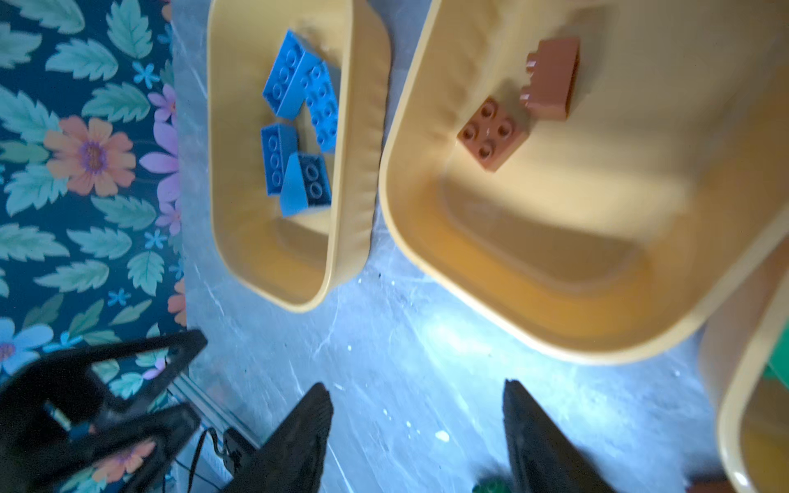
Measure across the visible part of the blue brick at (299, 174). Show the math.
Physical size ≈ 4.8 cm
Edge pixels: (295, 153), (307, 208)
Size in pixels = √((307 − 295)² + (208 − 153)²) = 56 px
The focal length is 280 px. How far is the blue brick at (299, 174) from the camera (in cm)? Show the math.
Depth = focal length × physical size / size in pixels = 280 × 4.8 / 56 = 24.0 cm
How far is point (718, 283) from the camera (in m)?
0.10
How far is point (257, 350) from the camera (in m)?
0.38
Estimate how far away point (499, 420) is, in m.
0.22
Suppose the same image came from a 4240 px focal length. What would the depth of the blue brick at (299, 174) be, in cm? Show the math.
Depth = focal length × physical size / size in pixels = 4240 × 4.8 / 56 = 363.4 cm
